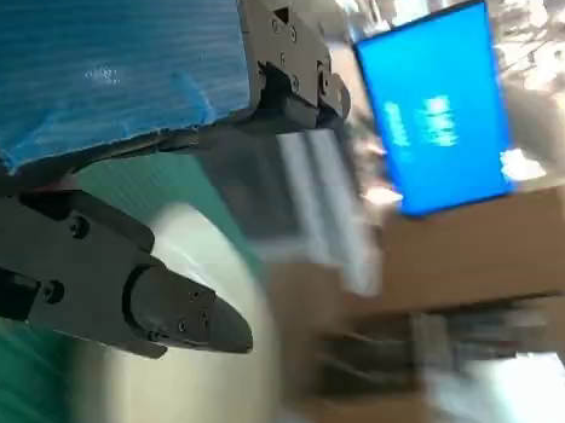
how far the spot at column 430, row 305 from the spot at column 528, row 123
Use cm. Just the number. 223.0
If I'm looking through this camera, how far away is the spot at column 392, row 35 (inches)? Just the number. 50.8
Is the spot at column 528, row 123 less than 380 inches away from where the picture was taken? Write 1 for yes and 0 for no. 1
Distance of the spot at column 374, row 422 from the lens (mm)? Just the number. 2587
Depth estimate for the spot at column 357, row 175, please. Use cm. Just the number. 154.1
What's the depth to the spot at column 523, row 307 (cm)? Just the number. 322.6
